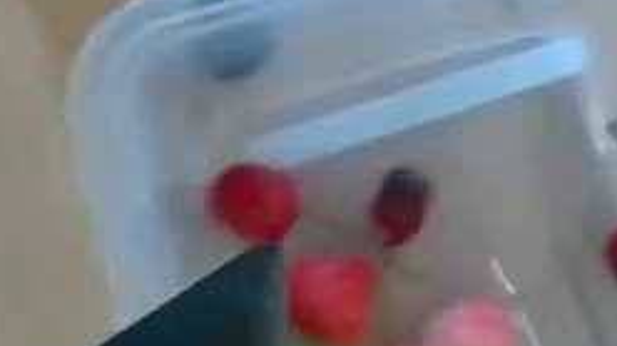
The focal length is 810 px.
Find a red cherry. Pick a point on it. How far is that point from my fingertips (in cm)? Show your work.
Where the fingertips would meet: at (498, 278), depth ≈ 10.9 cm
Red cherry: at (255, 197), depth ≈ 24.4 cm
Ahead = object depth − fingertip depth = 24.4 − 10.9 = 13.5 cm
Right of the fingertips ≈ -6.0 cm
Down from the fingertips ≈ -0.1 cm
Total distance = √(ahead² + right² + down²) = √(13.5² + (-6.0)² + (-0.1)²) = 14.8 cm
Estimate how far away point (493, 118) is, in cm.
26.2
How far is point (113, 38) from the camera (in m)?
0.250
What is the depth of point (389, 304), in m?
0.254
